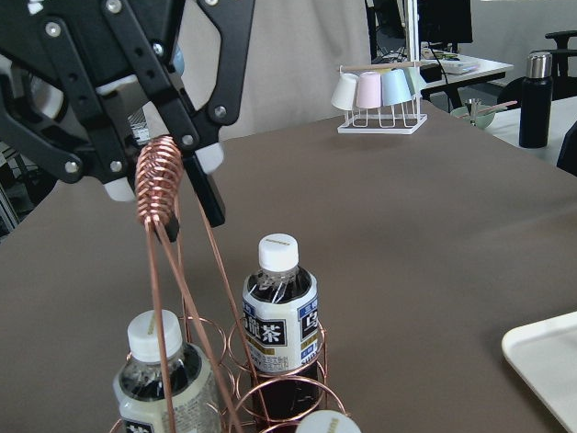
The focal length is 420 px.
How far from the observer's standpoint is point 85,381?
53.9cm

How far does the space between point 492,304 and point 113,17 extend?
525 millimetres

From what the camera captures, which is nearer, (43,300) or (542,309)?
(542,309)

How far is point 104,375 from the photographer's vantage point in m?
0.543

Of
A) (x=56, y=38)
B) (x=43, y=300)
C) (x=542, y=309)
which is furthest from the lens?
(x=43, y=300)

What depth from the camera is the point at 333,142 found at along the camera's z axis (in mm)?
1201

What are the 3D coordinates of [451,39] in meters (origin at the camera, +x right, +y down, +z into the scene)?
(0.789, -0.854, 2.052)

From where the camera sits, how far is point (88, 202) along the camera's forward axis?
1124 millimetres

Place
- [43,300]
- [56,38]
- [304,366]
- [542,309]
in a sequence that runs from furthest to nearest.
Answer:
[43,300], [542,309], [304,366], [56,38]

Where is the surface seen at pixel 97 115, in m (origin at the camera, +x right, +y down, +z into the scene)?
(-0.079, -0.042, 0.176)

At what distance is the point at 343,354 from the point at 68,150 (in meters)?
0.405

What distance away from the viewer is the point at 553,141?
1.177m

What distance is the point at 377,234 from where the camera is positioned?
2.380ft

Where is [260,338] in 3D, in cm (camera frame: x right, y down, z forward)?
(-2.2, 9.5, 33.0)

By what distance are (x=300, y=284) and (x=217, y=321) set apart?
1.032 ft

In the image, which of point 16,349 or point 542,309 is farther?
point 16,349

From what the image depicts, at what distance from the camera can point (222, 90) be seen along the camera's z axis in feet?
0.598

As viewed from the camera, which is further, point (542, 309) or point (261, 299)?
point (542, 309)

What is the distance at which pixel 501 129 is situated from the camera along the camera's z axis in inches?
52.41

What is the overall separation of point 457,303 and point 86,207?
3.037 feet

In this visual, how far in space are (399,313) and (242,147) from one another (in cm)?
88.6

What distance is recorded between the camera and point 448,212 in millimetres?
747

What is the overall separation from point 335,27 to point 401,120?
0.858 metres
